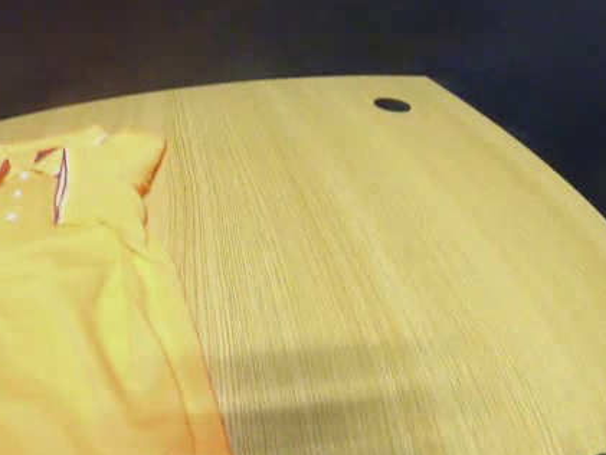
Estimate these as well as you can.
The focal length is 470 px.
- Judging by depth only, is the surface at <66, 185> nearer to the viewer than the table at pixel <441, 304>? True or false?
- false
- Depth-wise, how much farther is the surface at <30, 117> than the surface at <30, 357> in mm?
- 382 millimetres
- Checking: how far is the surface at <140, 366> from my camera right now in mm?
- 240 millimetres
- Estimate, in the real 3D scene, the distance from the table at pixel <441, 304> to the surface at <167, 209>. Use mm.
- 243 millimetres
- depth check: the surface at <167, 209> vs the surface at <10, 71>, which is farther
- the surface at <10, 71>
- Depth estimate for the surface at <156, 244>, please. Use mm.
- 343 millimetres
